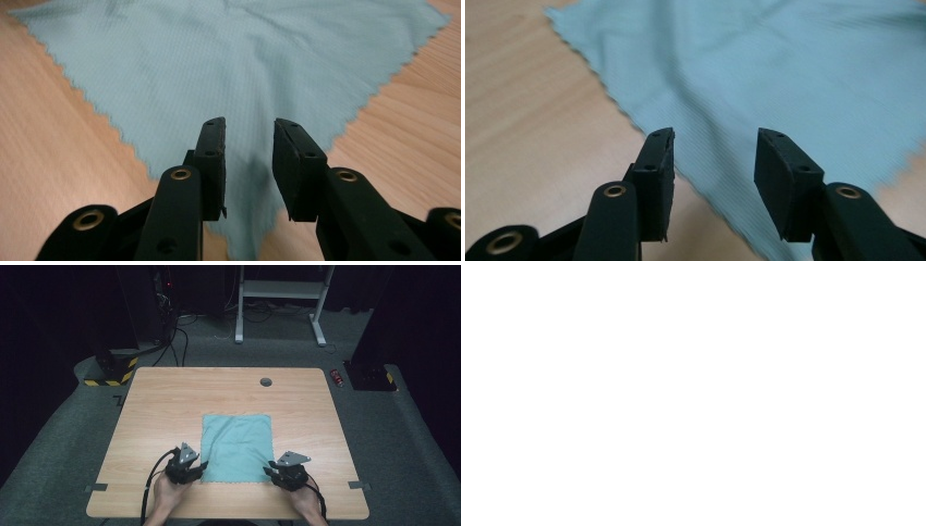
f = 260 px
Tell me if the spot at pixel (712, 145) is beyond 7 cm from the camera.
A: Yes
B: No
A
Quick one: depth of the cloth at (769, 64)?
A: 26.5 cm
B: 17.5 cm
B
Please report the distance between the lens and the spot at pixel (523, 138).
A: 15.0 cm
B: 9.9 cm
A
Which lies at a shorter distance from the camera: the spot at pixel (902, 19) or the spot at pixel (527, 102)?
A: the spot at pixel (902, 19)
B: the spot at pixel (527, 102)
B
